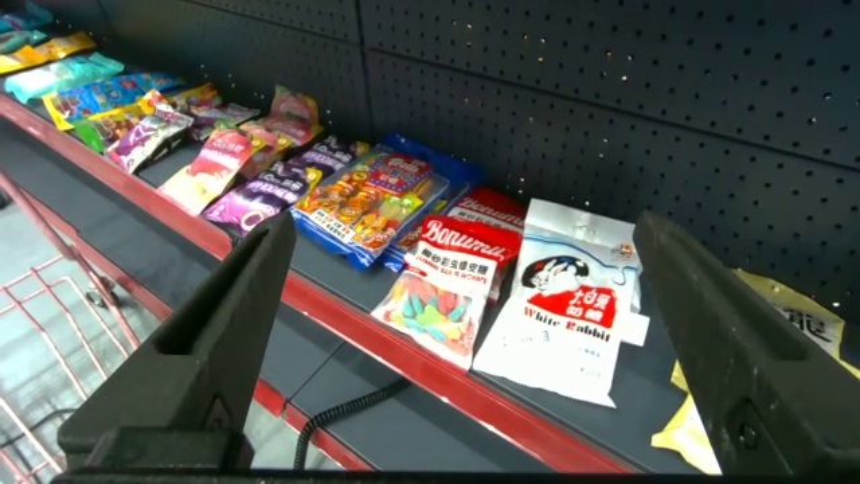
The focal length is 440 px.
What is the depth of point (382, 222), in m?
0.58
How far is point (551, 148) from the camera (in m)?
0.59
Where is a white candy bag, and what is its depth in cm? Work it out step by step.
Position in the image: (556, 334)
Endpoints: (514, 287), (633, 319)
Size in the image = √((633 − 514)² + (319 − 287)²) = 123 px
Physical size ≈ 12.6 cm
Distance from the camera = focal length × physical size ÷ size in the image = 440 × 12.6 ÷ 123 = 45.1 cm
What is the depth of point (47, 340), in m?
1.06
